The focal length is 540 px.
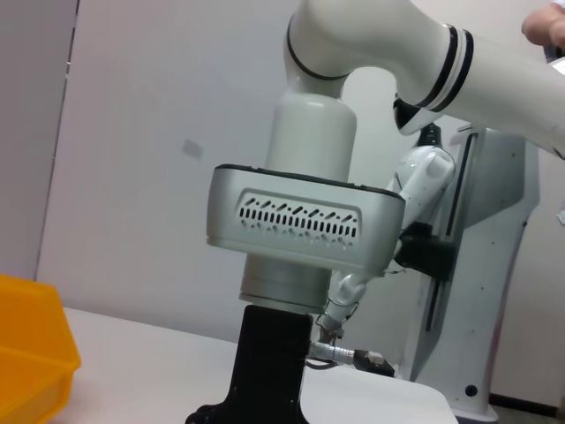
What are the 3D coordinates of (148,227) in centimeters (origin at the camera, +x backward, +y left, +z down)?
(-80.6, 19.1, 1.9)

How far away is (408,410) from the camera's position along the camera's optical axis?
645 mm

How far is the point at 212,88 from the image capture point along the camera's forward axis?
790 mm

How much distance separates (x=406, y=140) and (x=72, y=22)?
1.983 meters

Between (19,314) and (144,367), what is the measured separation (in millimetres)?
200

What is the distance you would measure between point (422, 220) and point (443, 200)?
113 millimetres

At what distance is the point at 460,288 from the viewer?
2.000m

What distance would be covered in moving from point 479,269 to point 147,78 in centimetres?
157.2

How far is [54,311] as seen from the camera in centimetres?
46.2

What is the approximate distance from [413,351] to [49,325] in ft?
6.058

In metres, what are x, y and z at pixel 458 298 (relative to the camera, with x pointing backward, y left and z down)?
(-2.005, -0.674, 0.310)

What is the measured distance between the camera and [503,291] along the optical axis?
6.564 feet

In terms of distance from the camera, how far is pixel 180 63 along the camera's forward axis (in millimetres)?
789

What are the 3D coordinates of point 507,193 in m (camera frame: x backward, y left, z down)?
(-1.926, -0.819, -0.074)

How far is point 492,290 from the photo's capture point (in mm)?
1998

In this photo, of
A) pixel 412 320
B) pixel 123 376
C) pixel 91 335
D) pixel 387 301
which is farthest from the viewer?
pixel 387 301

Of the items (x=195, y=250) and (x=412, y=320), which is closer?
(x=195, y=250)

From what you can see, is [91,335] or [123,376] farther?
[91,335]

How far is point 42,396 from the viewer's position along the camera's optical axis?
421 mm

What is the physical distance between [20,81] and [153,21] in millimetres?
207

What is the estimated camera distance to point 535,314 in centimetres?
263.0

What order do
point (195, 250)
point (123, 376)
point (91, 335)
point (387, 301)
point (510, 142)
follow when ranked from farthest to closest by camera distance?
1. point (387, 301)
2. point (510, 142)
3. point (195, 250)
4. point (91, 335)
5. point (123, 376)

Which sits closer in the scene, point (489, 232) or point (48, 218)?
point (48, 218)
